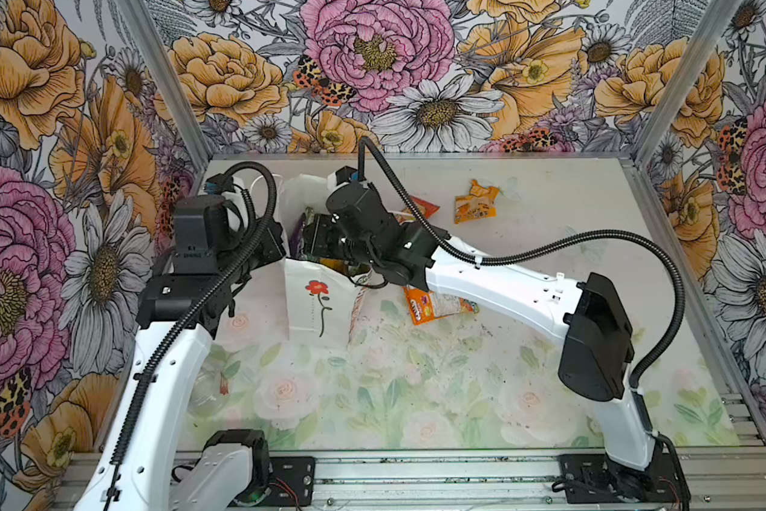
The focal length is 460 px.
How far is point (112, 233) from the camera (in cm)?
87.8
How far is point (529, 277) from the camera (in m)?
0.538
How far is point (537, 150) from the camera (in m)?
1.280
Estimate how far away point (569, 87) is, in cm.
111.8
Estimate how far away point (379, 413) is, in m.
0.824
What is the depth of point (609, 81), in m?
1.104
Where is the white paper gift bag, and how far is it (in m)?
(317, 303), 0.789 m
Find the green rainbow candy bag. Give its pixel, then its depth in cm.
(321, 245), 69.5 cm
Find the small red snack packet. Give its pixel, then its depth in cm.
(425, 210), 108.2 cm
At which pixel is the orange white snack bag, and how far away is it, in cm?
(423, 305), 91.7 cm
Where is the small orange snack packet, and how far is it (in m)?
(480, 204), 1.094 m
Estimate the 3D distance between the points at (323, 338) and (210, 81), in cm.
65.4
